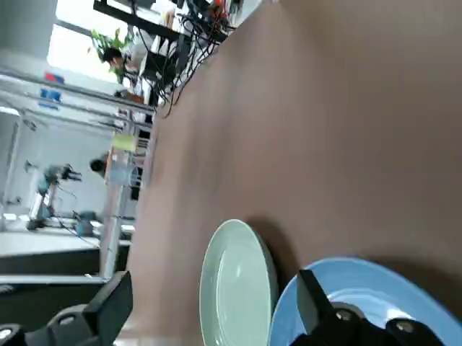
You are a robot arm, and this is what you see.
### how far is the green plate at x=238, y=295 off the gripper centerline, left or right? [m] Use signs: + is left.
-0.017

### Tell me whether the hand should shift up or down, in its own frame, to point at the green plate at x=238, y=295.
down

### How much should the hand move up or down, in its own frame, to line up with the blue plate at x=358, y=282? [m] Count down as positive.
0.034

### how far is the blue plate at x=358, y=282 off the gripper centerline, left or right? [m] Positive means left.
-0.104

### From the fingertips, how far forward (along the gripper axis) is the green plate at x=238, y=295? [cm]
21.3

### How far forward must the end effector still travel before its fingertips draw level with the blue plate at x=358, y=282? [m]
0.052

